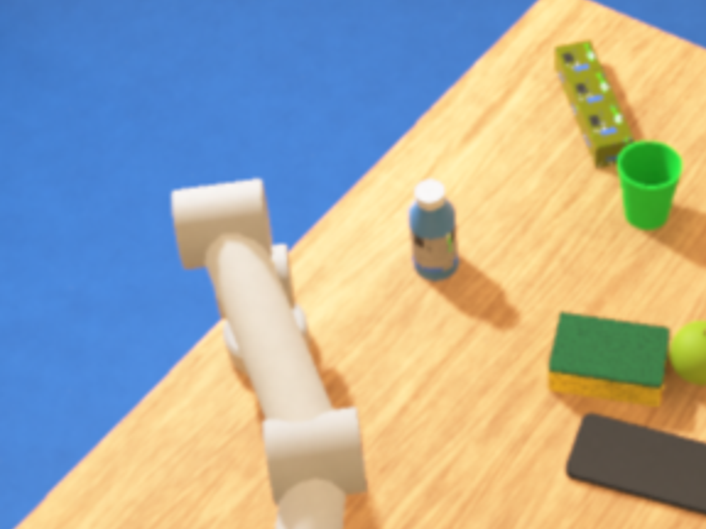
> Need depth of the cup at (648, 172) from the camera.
From the lens, the cup at (648, 172) is about 5.3 ft away.
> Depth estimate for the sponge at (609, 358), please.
In camera coordinates, the sponge at (609, 358) has a depth of 4.8 ft.
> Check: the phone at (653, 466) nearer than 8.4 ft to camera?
Yes
